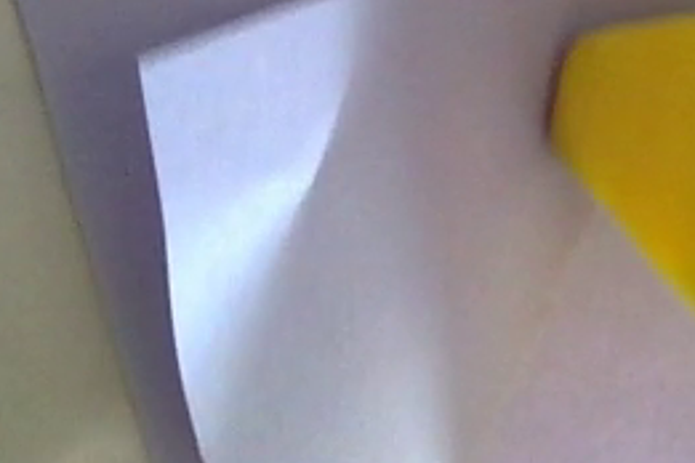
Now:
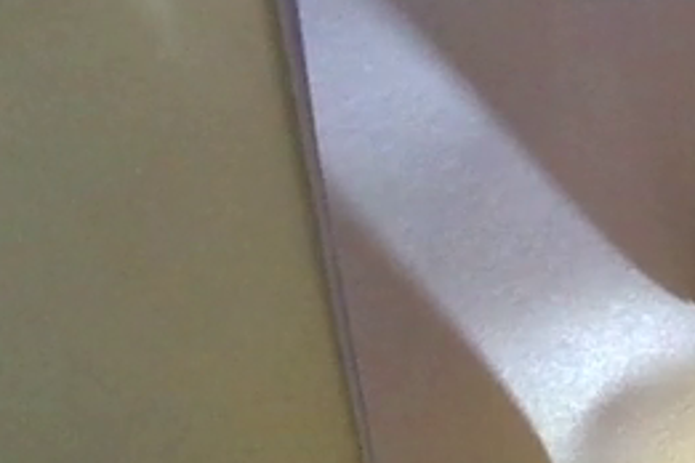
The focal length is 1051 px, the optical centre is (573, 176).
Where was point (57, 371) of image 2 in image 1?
out of view
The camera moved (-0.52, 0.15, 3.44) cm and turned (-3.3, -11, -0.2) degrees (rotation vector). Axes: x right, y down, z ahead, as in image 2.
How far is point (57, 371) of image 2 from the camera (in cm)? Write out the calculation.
Match in image 1: out of view, so can't triangulate
Estimated depth ≈ 6.9 cm
